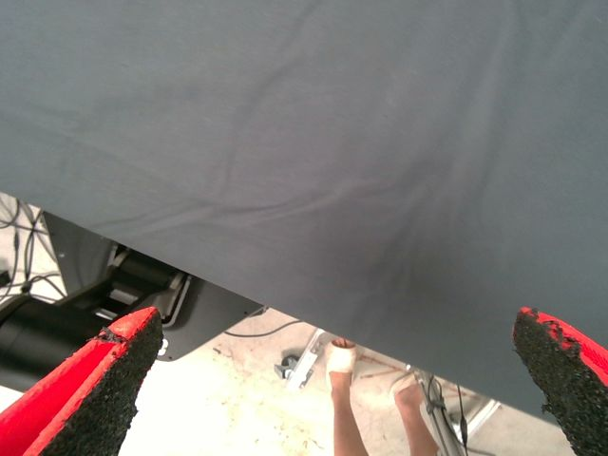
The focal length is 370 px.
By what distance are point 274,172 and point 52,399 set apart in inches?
8.07

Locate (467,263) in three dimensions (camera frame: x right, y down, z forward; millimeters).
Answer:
(122, 31, 281)

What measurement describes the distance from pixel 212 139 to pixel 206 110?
0.75 inches

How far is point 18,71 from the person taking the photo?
0.766 ft

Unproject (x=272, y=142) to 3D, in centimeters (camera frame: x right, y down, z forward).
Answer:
(-2.6, -5.6, 25.1)

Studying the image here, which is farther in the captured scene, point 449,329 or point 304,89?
point 449,329

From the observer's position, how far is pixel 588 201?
278 mm

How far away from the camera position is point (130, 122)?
24.4cm

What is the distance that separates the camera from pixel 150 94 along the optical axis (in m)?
0.24

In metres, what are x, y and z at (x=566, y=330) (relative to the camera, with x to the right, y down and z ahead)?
(0.059, 0.024, 0.082)

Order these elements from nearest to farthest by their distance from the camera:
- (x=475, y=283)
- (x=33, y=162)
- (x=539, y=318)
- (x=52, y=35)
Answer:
(x=539, y=318) < (x=52, y=35) < (x=33, y=162) < (x=475, y=283)

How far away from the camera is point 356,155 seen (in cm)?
25.6

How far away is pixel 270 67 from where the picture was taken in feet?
0.79

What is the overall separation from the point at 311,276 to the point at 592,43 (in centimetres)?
25.6

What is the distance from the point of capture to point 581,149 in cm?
26.6

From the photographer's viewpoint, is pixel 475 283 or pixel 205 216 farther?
pixel 475 283

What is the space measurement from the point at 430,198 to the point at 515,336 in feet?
0.59

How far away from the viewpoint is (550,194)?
27.2 cm

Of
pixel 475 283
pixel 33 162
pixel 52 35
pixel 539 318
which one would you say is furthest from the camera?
pixel 475 283

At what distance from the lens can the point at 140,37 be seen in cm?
23.6

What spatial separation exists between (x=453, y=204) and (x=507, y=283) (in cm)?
8.5

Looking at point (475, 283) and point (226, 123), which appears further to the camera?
point (475, 283)

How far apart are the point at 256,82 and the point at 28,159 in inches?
6.54
